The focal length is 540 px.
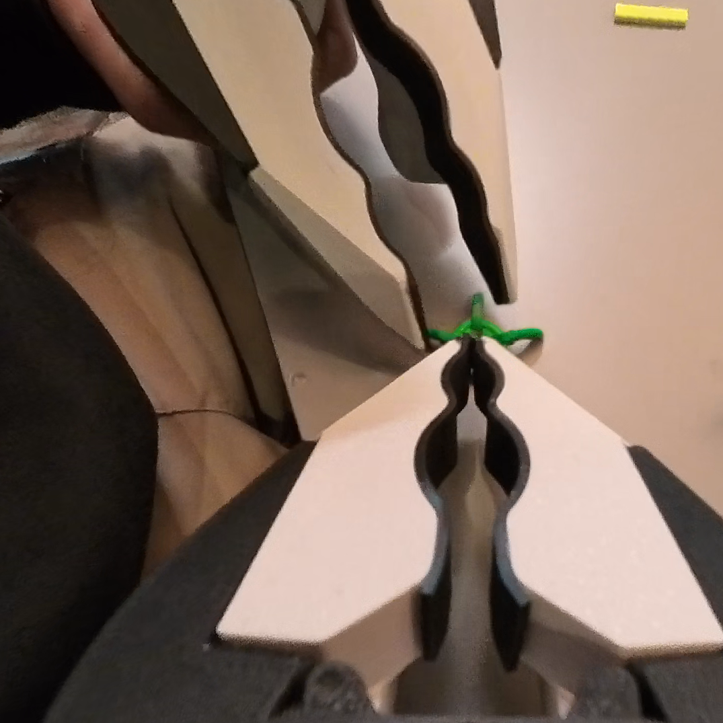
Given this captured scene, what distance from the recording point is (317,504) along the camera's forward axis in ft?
0.277

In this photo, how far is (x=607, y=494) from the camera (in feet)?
0.253

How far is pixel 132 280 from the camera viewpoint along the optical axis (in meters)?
0.265

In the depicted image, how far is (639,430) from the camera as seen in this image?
0.499 ft

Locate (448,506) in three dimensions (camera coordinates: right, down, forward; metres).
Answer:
(0.027, 0.043, 0.155)

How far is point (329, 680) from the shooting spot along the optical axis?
59 mm

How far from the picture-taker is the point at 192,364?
24.7 centimetres

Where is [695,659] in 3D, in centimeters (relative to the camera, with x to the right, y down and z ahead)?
(3.8, 3.5, 5.4)

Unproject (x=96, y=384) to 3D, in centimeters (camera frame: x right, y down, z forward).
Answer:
(-7.2, 0.8, 17.4)

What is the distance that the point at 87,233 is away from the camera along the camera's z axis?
28.0 centimetres

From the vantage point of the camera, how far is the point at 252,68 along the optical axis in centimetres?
13.6

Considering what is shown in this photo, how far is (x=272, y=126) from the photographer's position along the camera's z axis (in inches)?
5.41
